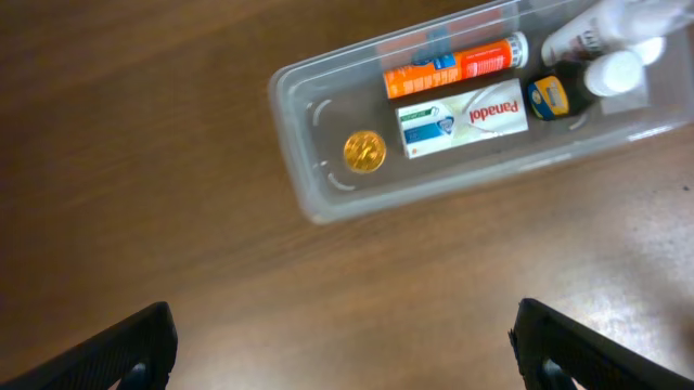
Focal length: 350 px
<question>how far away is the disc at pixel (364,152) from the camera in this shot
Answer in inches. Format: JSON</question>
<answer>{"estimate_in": 13.2}</answer>
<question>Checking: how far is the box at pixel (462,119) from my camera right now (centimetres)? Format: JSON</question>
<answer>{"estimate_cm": 34.5}</answer>
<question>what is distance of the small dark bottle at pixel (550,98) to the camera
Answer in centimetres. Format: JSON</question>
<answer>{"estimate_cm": 32.1}</answer>
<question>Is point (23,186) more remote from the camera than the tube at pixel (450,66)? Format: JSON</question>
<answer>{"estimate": true}</answer>
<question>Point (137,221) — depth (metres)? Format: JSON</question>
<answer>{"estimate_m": 0.411}</answer>
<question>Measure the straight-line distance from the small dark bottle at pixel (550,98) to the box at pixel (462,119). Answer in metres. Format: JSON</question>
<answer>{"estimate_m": 0.079}</answer>
